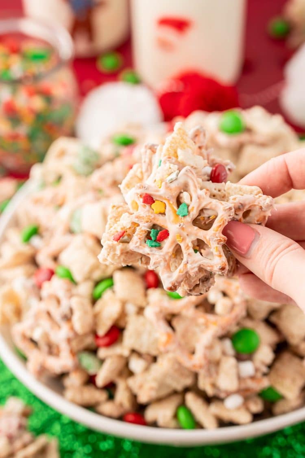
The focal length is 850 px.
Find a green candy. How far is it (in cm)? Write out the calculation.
Location: (245, 340)
Edges: (232, 341), (260, 339)
Apparent size = √((260 − 232)² + (341 − 339)²) = 28 px
True size ≈ 1.4 cm
Distance from the camera = focal length × true size ÷ apparent size = 850 × 1.4 ÷ 28 = 42.5 cm
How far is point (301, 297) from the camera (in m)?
0.31
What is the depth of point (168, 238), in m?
0.31
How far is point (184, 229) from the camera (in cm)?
30.9
